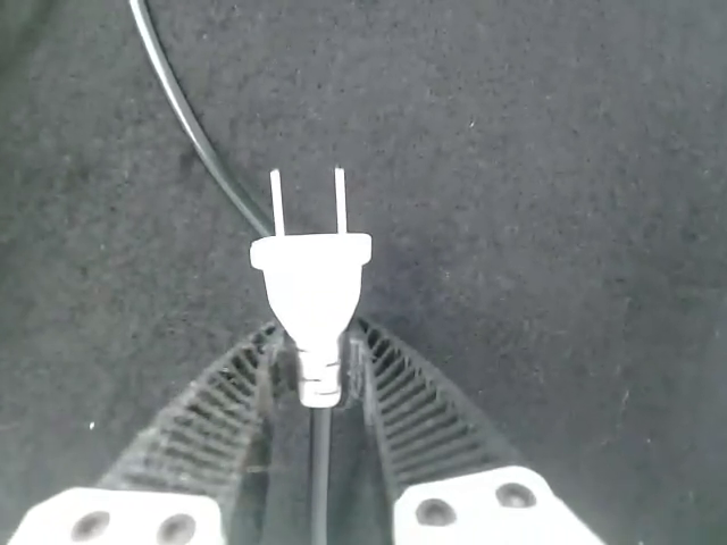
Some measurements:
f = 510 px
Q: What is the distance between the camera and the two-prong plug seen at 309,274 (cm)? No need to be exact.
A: Roughly 11 centimeters from the viewpoint.
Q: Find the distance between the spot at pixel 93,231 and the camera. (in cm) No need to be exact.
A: 15 centimeters, roughly.
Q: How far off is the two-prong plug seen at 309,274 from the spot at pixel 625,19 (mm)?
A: It comes to 144 millimeters.
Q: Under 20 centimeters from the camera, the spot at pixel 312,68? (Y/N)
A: Y
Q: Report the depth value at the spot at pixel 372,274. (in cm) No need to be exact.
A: It's about 16 centimeters away.
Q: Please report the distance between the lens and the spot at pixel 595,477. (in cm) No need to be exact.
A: Depth: 15 centimeters.
